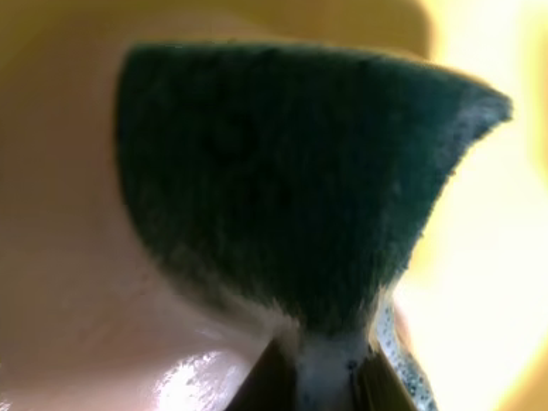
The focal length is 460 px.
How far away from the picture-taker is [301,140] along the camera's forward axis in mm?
83

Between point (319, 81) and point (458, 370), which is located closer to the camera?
point (319, 81)

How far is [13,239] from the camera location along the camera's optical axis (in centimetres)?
9.0

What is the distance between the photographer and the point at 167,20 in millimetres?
86

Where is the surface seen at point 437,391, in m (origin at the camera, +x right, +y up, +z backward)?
(0.049, -0.056, -0.134)

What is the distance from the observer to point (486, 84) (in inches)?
4.53

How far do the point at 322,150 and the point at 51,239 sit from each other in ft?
0.18

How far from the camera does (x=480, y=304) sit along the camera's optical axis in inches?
5.24

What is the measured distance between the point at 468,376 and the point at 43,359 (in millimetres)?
115

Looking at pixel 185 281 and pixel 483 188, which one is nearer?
pixel 185 281

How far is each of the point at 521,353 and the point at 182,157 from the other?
0.12m

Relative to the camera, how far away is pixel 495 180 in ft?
0.40

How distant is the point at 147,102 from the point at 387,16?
0.06m

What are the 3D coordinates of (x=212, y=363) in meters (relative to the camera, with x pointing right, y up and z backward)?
(-0.013, -0.035, -0.105)

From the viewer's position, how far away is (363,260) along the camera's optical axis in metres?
0.08

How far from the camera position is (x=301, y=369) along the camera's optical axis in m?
0.07

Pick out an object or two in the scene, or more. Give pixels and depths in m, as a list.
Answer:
- green sponge [304,181]: 0.084 m
- yellow plate [530,146]: 0.124 m
